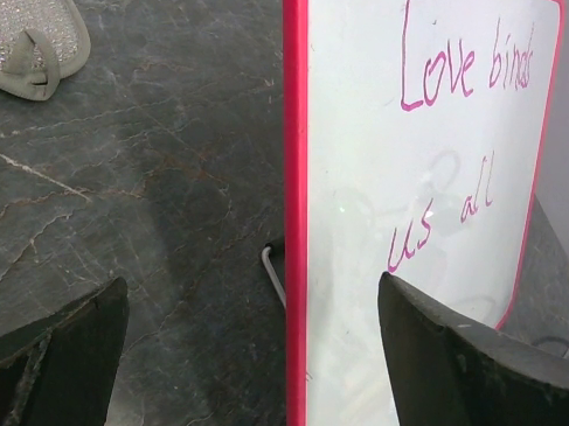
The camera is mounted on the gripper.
the surface at (x=545, y=44) distance to camera = 35.6 centimeters
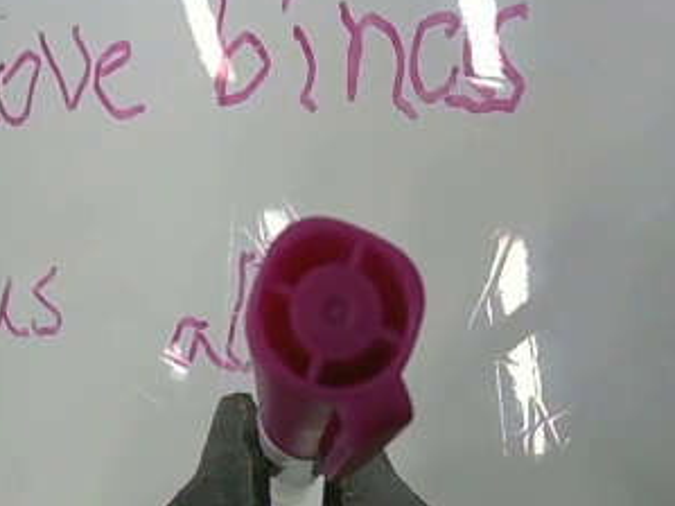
the surface at (x=416, y=71) distance to camera = 22.0 centimeters
